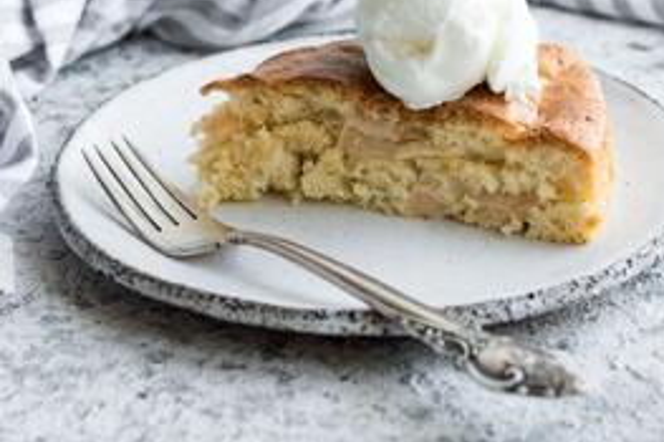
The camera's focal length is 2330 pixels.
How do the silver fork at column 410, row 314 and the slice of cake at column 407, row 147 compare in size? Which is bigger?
The silver fork.
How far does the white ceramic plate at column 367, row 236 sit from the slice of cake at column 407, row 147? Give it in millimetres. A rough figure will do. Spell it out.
Thirty-one millimetres.
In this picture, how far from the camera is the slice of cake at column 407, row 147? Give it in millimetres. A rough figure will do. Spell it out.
Seven hundred fifty-two millimetres.
